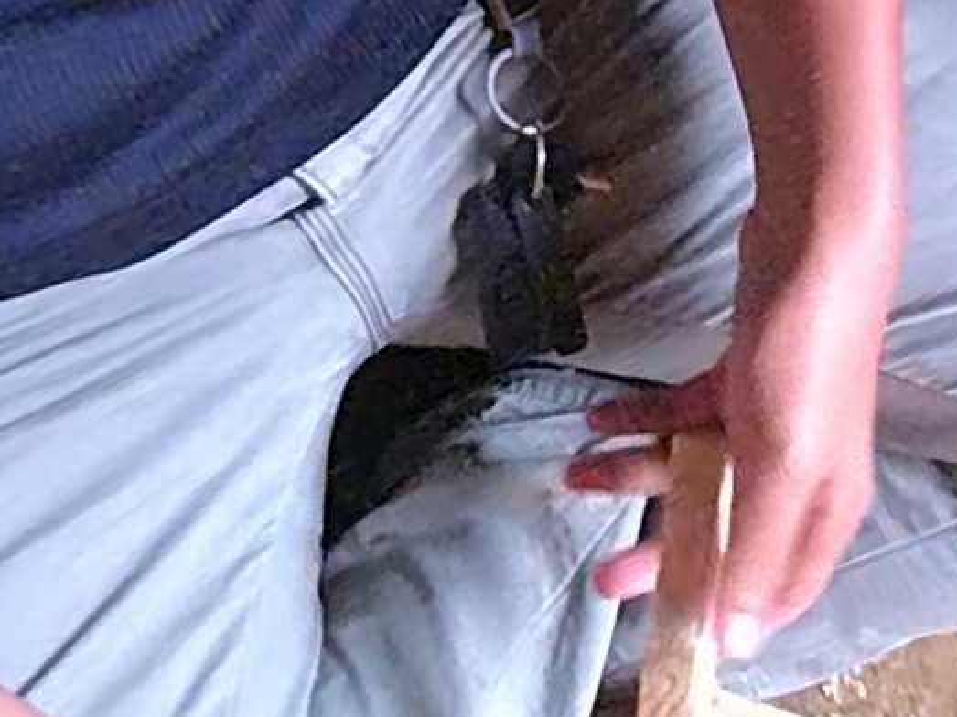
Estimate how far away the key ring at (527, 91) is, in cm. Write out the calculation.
Edges: (524, 49), (524, 135)
Physical size ≈ 3.1 cm
Size in the image = 135 - 49 = 86 px
Focal length ≈ 1180 px
Depth = focal length × physical size / size in the image = 1180 × 3.1 / 86 = 42.5 cm
